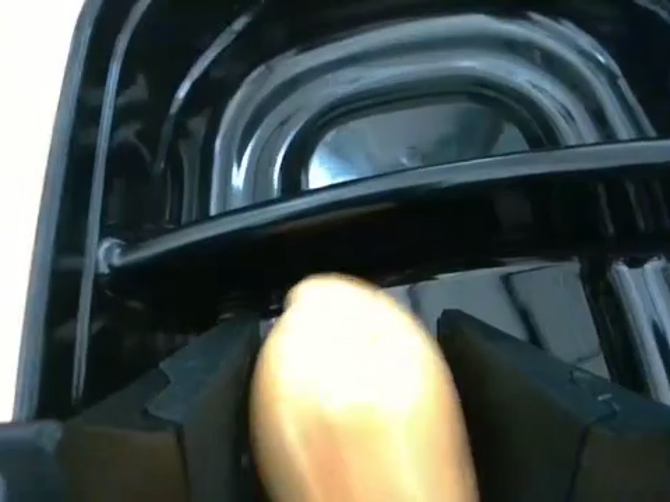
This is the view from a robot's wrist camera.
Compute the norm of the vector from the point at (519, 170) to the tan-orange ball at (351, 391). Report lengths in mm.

Roughly 52 millimeters.

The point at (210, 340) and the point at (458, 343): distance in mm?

Around 51 millimeters.

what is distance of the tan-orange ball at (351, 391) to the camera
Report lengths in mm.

Depth: 80 millimeters.

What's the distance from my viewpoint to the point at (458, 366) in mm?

Roughly 96 millimeters from the viewpoint.

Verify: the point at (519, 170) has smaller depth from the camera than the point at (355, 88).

Yes

